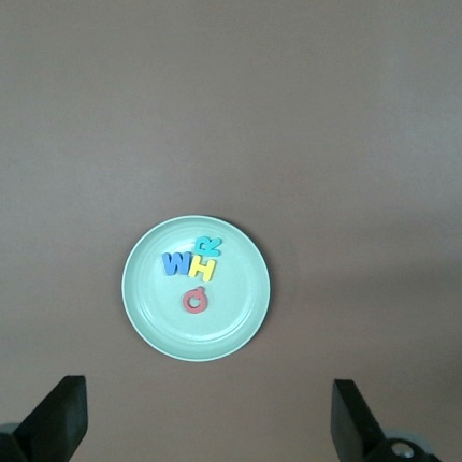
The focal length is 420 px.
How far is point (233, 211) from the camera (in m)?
0.576
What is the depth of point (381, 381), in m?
0.591
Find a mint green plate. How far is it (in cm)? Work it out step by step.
Location: (210, 334)
Edge pixels: (123, 288), (269, 288)
Apparent span = 269 - 123 = 146 px
Physical span: about 20.0 cm
Distance = focal length * physical span / apparent span = 420 * 20.0 / 146 = 57.5 cm
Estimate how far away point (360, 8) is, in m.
0.544
